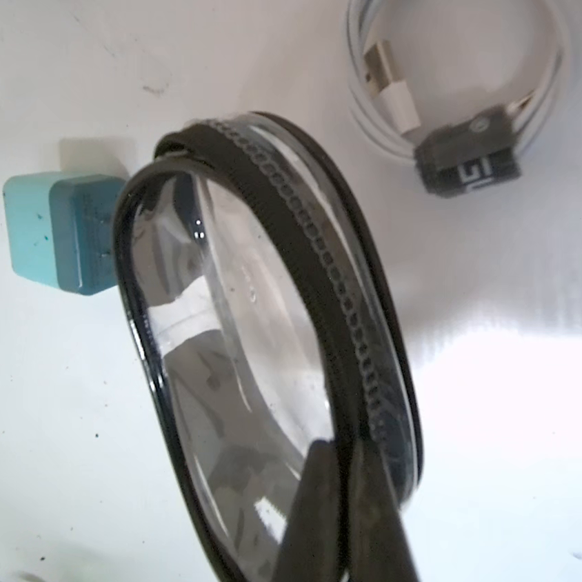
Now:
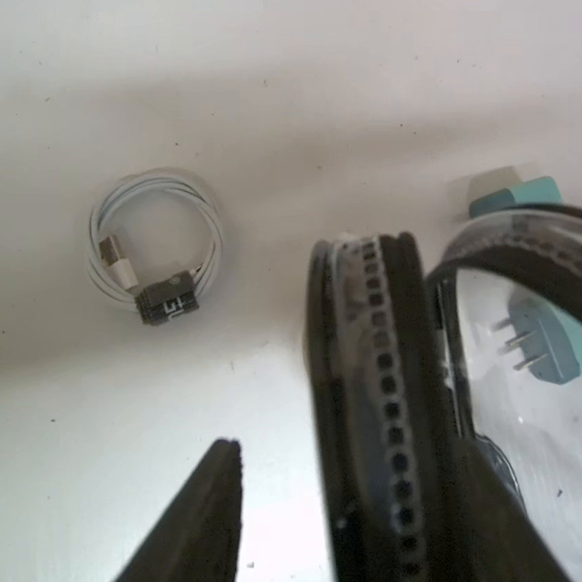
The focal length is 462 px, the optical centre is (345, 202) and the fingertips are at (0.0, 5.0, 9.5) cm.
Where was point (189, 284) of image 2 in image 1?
[504, 133]
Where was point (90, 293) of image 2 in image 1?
[355, 134]
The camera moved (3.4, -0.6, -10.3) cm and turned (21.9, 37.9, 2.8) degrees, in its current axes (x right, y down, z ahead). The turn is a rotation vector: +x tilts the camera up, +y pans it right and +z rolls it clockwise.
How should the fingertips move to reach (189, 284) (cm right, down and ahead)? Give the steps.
Match in image 1: (504, 133)
Lens distortion: small, but non-square pixels can throw off triangulation
Depth ≈ 21.4 cm
Right of the camera ≈ -7.2 cm
Down from the camera ≈ 3.5 cm
From the fingertips = (right, down, depth) - fingertips = (-7.2, 3.5, 21.4) - (0.0, 5.0, 9.5) = (-7.2, -1.5, 11.9) cm
Would the fingertips close on that exact spot? no
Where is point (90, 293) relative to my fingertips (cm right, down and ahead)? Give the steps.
Match in image 1: (355, 134)
Lens distortion: small
With the camera's turn undone = (355, 134) rotated by (-21.9, -37.9, -2.8) degrees = (-7, 335)
Shift in x = -7 - 90 = -97 px
Pixels from centre = -7 - 345 = -352 px
Depth = (focal length × move right - pixels from centre × move ahead) / shift = (462 × 3.4 - (-352) × (-10.3)) / (-97) = (1570.8 - 3625.6) / (-97) = -2054.8 / (-97) = 21.2 cm
Right of the camera ≈ -11.7 cm
Down from the camera ≈ 3.9 cm
From the fingertips = (right, down, depth) - fingertips = (-11.7, 3.9, 21.2) - (0.0, 5.0, 9.5) = (-11.7, -1.1, 11.7) cm
Would the fingertips close on that exact spot? no
